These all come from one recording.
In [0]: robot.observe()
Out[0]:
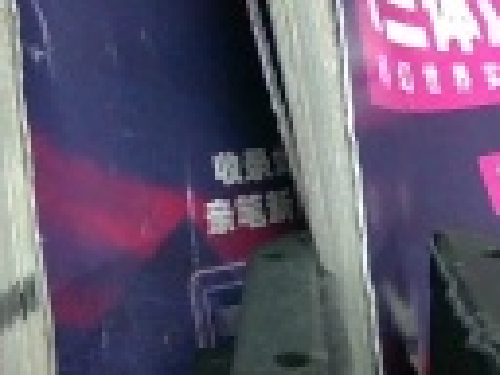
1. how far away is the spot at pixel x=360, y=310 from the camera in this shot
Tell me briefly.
Depth: 9.3 centimeters.
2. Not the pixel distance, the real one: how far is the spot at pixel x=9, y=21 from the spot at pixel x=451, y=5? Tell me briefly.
Close to 7.5 centimeters.
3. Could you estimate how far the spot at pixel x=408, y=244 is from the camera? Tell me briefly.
Looks like 11.3 centimeters.
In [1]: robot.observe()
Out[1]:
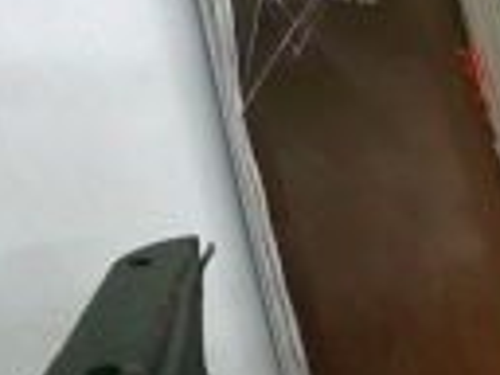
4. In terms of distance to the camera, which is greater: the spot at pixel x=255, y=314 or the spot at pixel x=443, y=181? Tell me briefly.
The spot at pixel x=443, y=181 is farther.
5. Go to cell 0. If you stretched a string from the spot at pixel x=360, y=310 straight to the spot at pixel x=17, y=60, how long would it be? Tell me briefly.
~5.2 centimeters
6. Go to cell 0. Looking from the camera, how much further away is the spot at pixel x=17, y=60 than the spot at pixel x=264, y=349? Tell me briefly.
Around 3.1 centimeters deeper.
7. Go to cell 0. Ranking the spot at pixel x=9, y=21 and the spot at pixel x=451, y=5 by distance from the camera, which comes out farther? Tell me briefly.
The spot at pixel x=451, y=5 is more distant.
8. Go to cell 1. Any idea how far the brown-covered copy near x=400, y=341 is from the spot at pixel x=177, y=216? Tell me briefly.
It comes to 4.8 centimeters.
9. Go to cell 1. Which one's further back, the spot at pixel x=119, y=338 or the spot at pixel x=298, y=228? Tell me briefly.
The spot at pixel x=298, y=228.
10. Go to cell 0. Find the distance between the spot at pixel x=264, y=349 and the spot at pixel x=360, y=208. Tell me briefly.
It comes to 2.5 centimeters.
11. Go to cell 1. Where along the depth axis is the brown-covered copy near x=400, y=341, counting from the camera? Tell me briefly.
That's 15.7 centimeters.
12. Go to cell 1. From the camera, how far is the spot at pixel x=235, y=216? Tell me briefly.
Estimated at 16.6 centimeters.
